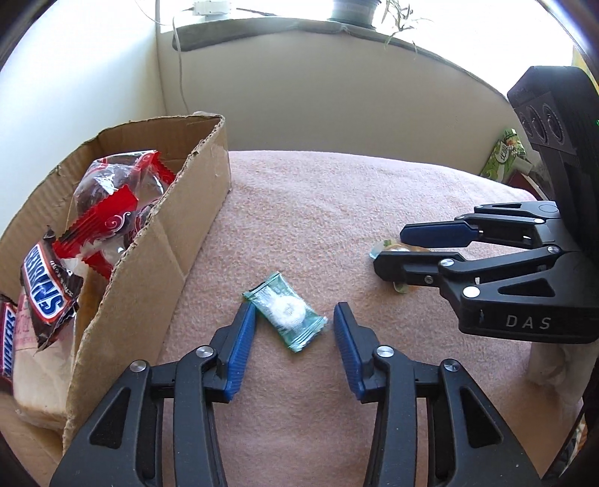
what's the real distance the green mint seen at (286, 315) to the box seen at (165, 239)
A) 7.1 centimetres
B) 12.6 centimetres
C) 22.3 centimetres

A) 7.1 centimetres

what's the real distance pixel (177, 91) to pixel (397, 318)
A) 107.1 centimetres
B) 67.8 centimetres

B) 67.8 centimetres

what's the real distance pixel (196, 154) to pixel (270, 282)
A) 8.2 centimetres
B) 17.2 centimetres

A) 8.2 centimetres

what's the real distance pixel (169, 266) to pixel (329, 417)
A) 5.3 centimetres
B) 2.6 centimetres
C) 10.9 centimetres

C) 10.9 centimetres

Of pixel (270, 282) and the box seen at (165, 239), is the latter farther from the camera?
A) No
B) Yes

A) No

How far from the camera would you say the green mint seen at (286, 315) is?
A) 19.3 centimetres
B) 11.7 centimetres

B) 11.7 centimetres

